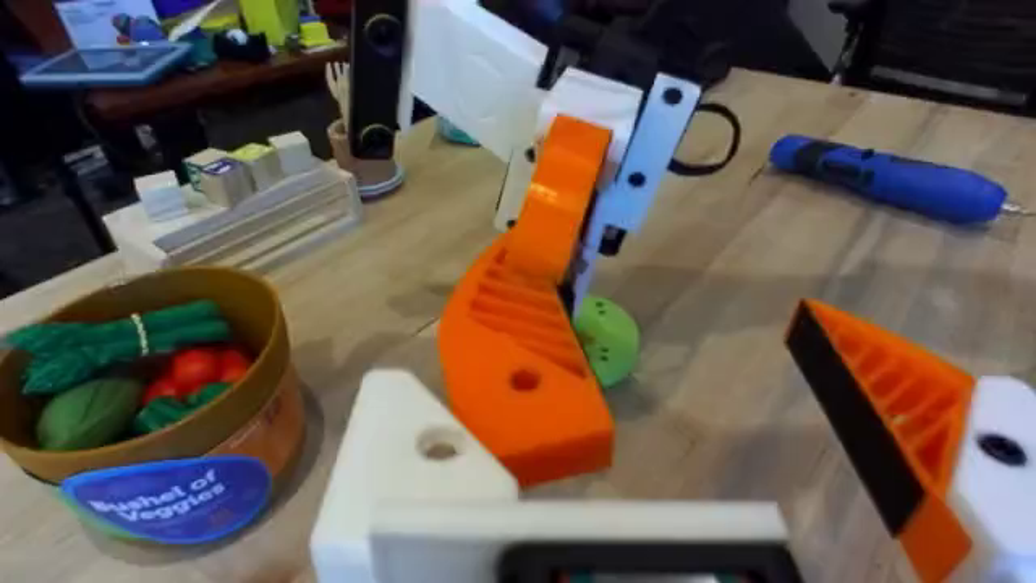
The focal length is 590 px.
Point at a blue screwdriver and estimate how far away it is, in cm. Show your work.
Location: (947, 193)
Endpoints: (895, 204), (904, 158)
Span in pixels = sqrt((904 - 895)^2 + (204 - 158)^2) = 47 px
Actual span: about 4.3 cm
Distance = focal length * actual span / span in pixels = 590 * 4.3 / 47 = 54.0 cm
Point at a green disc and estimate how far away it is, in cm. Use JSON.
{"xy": [606, 326], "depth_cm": 41.4}
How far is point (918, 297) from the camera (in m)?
0.458
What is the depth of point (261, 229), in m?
0.518
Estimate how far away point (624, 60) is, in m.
0.230
